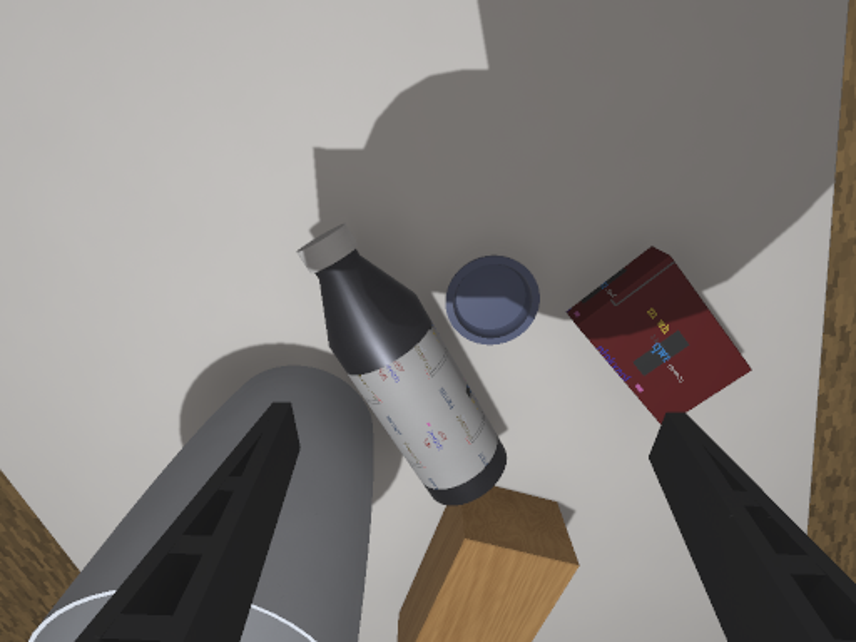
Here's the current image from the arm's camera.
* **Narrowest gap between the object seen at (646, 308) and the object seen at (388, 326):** 74 mm
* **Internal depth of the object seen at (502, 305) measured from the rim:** 8 mm
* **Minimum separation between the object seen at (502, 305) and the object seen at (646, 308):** 21 mm
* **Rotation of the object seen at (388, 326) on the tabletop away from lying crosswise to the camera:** 62 degrees
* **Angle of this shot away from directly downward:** 23 degrees
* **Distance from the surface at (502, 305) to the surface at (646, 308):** 83 mm
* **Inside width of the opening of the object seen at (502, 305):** 48 mm
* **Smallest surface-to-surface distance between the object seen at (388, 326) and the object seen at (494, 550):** 26 mm
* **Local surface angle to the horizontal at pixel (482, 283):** 0 degrees
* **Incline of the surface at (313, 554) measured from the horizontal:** 89 degrees
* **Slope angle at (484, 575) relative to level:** 0 degrees
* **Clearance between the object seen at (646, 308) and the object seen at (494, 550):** 100 mm
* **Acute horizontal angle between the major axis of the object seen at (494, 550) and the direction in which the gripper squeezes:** 73 degrees
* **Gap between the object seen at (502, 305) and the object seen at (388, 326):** 11 mm
